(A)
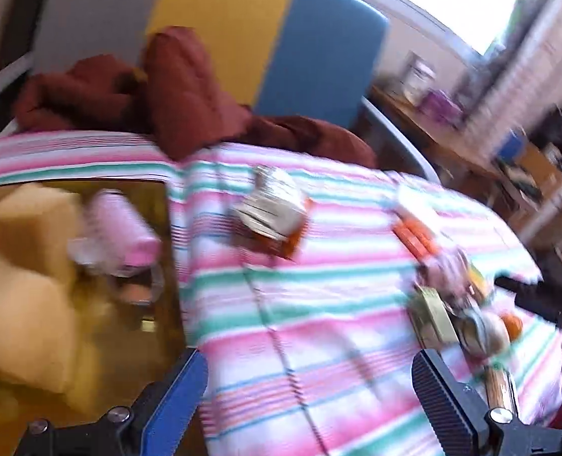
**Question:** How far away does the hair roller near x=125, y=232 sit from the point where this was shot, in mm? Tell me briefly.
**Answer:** Looks like 196 mm.

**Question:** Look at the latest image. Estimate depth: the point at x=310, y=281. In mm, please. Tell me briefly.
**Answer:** Approximately 301 mm.

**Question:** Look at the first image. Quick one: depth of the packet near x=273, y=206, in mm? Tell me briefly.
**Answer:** 280 mm.

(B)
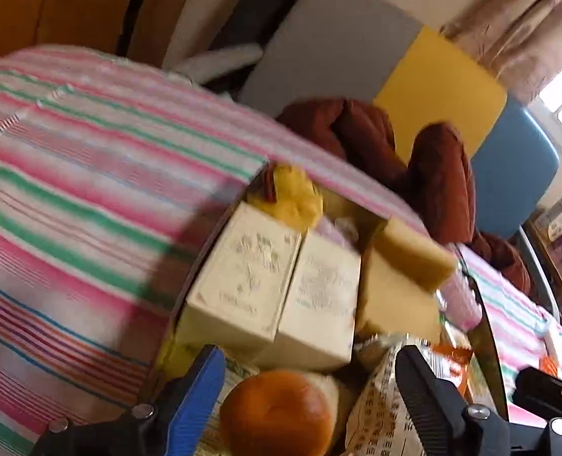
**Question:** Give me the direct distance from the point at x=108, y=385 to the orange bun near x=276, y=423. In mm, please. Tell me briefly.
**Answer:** Straight line: 103 mm.

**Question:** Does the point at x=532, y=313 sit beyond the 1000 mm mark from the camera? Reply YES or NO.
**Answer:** NO

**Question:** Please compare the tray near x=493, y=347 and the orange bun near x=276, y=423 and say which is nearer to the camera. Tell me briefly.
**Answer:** The orange bun, it seems.

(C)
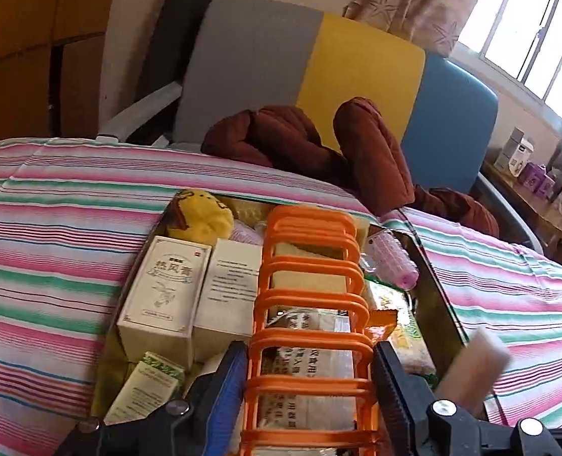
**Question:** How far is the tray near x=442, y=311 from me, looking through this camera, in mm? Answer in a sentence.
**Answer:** It's 250 mm away.

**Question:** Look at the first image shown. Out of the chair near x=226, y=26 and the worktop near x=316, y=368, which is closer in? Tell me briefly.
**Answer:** the worktop

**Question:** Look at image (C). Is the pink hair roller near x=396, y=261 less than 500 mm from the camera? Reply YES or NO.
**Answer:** YES

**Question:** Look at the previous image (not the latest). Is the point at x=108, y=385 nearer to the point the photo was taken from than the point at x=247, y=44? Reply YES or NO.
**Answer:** YES

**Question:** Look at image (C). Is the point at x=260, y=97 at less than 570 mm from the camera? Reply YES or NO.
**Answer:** NO

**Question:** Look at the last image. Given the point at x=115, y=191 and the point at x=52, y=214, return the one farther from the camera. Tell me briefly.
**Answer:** the point at x=115, y=191

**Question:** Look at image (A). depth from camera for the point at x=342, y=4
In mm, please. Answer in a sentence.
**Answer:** It's roughly 772 mm from the lens.

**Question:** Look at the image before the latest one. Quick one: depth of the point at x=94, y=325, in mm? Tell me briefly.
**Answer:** Around 158 mm.

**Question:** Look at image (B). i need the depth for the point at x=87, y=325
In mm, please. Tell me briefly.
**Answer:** Maybe 156 mm.

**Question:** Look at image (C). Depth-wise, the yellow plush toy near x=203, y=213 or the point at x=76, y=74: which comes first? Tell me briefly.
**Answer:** The yellow plush toy near x=203, y=213.

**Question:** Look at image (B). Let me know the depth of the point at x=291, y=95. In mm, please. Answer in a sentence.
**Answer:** The point at x=291, y=95 sits about 876 mm away.

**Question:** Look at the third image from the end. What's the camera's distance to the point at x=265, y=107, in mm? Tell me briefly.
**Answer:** About 915 mm from the camera.

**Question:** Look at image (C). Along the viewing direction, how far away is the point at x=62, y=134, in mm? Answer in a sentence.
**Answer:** The depth is 898 mm.

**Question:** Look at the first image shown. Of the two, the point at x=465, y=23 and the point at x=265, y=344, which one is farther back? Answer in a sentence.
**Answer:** It would be the point at x=465, y=23.

